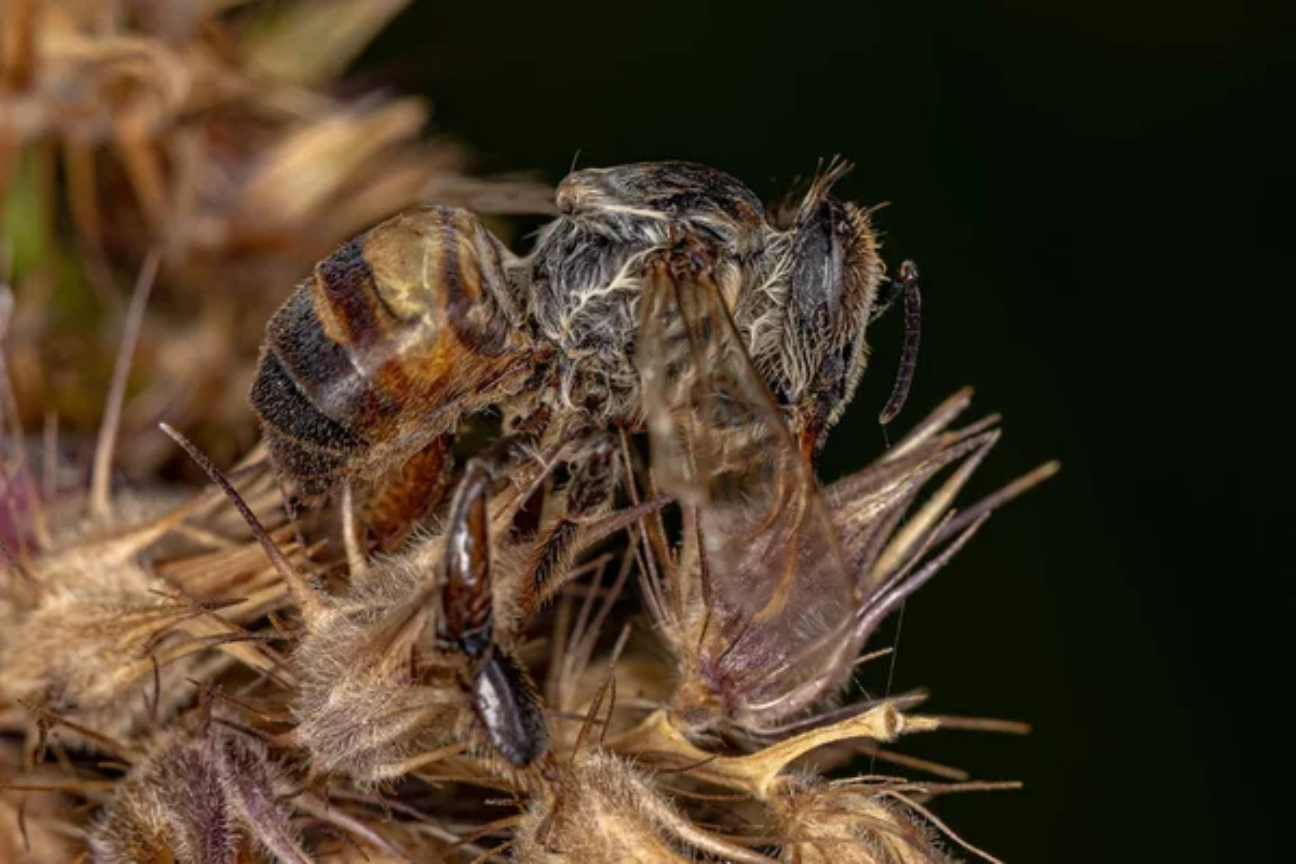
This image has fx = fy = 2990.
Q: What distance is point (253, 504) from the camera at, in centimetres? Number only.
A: 5.4
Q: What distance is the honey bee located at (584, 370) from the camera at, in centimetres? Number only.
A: 5.4
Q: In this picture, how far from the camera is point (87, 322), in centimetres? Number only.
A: 6.3
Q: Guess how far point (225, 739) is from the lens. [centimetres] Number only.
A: 5.0
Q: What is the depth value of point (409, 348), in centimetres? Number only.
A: 5.2
